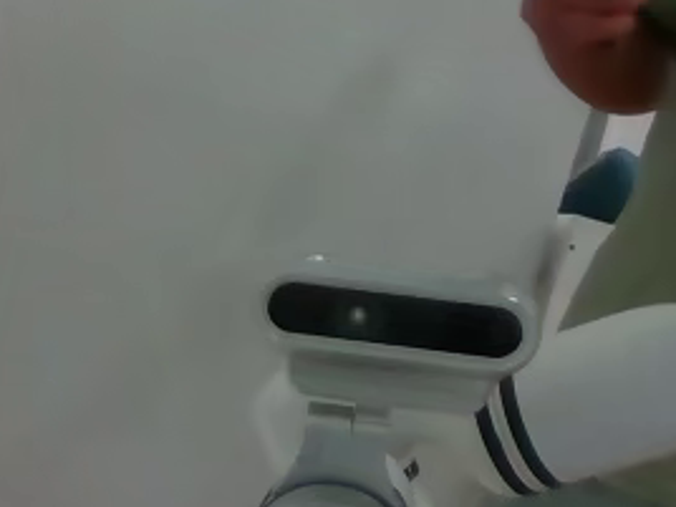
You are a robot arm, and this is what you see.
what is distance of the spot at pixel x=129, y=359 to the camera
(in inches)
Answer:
approx. 67.7 in
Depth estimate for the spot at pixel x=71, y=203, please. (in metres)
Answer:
approx. 1.707 m
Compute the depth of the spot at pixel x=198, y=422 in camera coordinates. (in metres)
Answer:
approx. 1.731 m
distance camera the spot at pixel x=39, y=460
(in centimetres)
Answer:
approx. 170.5 cm
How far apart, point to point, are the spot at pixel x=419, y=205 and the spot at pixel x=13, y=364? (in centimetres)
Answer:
approx. 49.5 cm
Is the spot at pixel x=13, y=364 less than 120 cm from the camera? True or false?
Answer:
false
